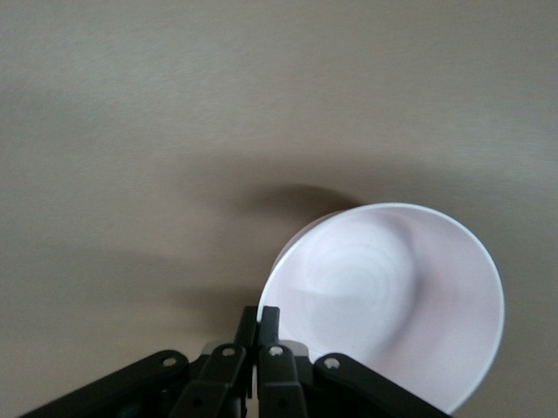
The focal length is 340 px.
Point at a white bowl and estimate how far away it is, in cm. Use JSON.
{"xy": [388, 285], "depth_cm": 19.0}
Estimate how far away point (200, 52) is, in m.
0.168
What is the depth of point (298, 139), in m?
0.178
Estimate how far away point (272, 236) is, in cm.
18.8
